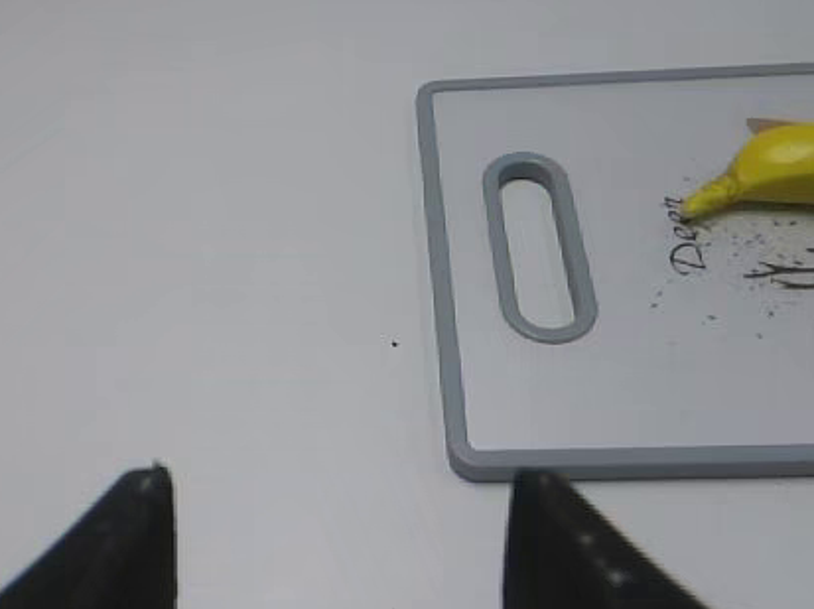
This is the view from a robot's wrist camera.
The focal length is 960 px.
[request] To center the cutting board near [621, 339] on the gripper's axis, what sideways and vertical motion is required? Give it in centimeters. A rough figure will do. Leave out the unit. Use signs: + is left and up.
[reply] (-12, -9)
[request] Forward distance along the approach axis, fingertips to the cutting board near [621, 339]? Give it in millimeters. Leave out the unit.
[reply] 264
